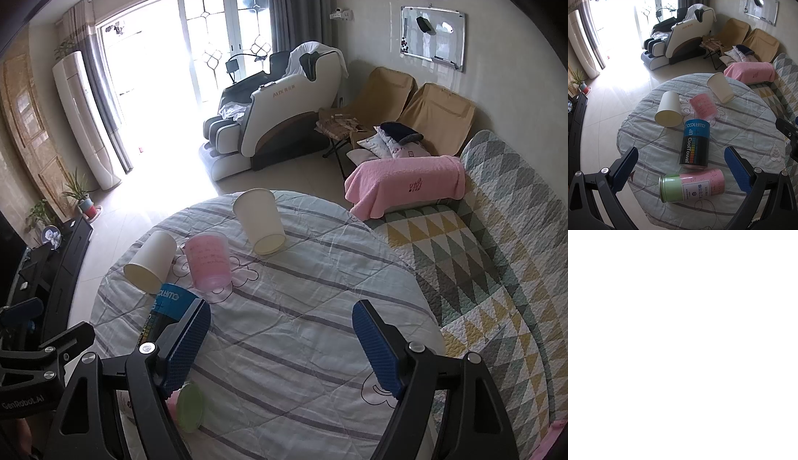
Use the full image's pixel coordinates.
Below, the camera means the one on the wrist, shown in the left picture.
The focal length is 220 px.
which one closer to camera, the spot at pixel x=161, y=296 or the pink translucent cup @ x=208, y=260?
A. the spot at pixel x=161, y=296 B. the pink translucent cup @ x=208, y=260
A

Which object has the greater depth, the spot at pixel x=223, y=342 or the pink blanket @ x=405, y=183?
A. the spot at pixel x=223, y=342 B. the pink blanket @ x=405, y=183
B

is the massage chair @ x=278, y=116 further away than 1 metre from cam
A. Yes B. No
A

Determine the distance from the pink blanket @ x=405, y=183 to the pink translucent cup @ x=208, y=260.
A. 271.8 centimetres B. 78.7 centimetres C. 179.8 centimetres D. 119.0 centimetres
B

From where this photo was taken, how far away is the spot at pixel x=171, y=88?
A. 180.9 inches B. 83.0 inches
B

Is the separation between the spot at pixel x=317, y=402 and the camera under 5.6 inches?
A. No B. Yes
A

